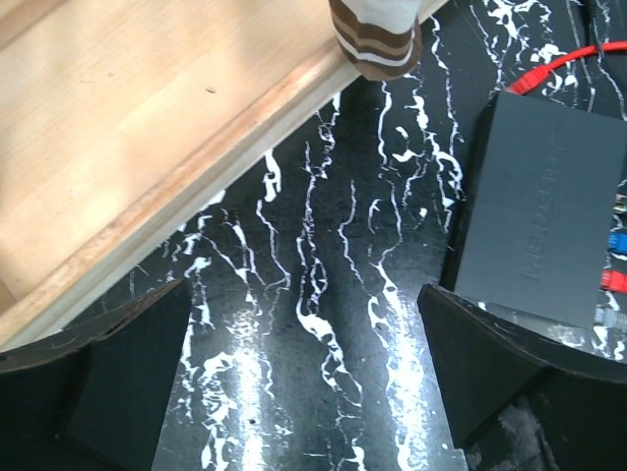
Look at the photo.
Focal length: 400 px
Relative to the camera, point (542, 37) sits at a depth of thirty-three centimetres.
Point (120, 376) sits nine centimetres from the camera.
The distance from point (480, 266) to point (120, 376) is twenty-five centimetres.
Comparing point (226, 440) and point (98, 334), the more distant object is point (226, 440).
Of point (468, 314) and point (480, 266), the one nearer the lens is point (468, 314).
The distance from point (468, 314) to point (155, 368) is nine centimetres.
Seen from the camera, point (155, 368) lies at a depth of eleven centimetres.
